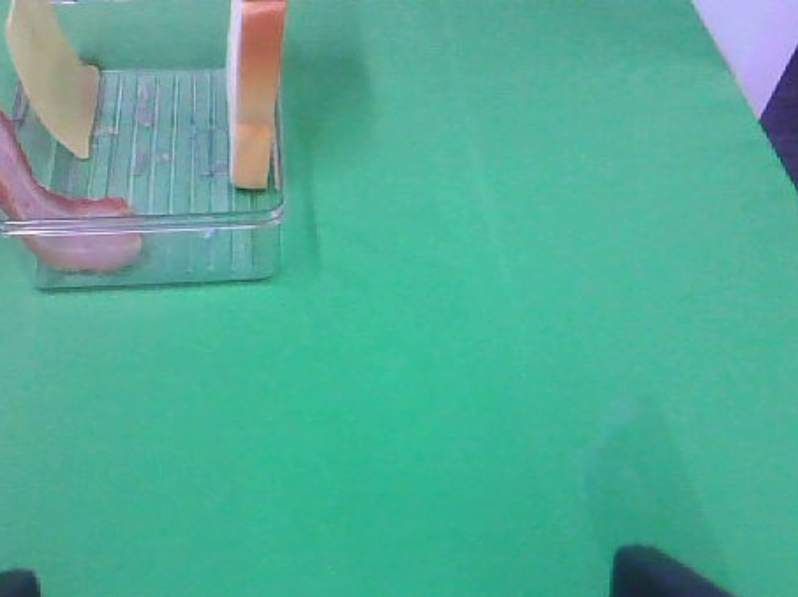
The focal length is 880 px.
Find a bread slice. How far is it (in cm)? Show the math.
Location: (252, 106)
Opposite edges: (228, 91), (275, 95)
Span in the image = √((275 - 228)² + (95 - 91)²) = 47 px
Real span ≈ 2.3 cm
Depth = focal length × real span / span in the image = 880 × 2.3 / 47 = 43.1 cm
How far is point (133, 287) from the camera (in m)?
0.438
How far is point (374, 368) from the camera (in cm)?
41.1
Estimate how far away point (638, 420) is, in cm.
39.5
